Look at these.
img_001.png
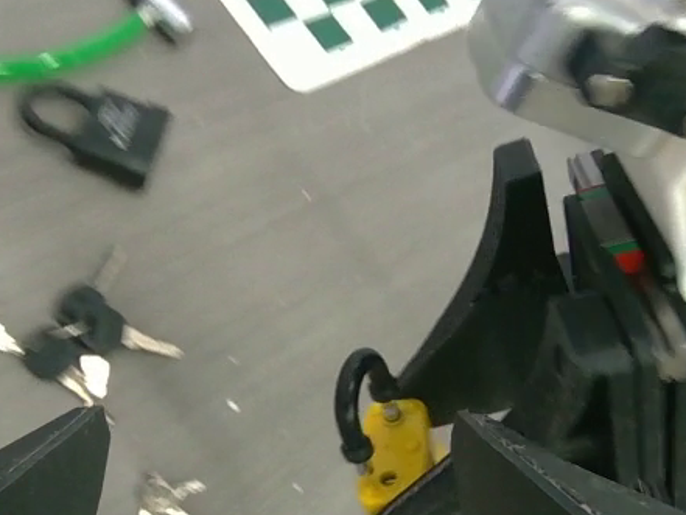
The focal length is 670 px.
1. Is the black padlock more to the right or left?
left
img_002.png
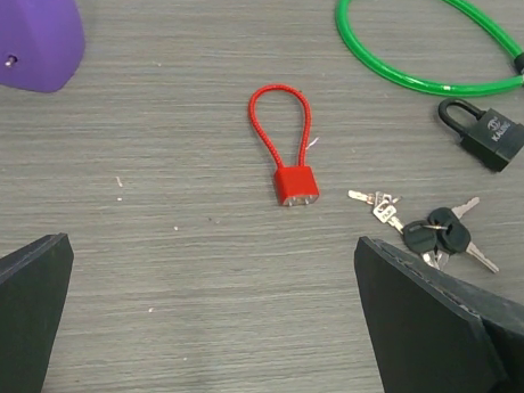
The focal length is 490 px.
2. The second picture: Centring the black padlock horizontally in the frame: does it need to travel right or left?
left
